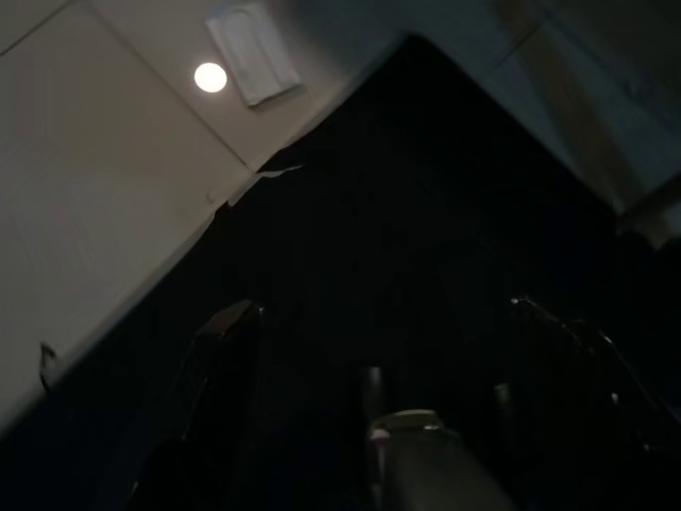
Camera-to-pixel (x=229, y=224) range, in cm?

59.3

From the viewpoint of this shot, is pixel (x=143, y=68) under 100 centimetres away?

yes

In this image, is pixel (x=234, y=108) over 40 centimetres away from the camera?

yes

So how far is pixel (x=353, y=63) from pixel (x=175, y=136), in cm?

30.4

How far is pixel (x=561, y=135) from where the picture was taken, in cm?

72.5

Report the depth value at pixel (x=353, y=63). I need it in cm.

70.0

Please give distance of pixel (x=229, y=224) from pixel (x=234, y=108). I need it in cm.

19.7

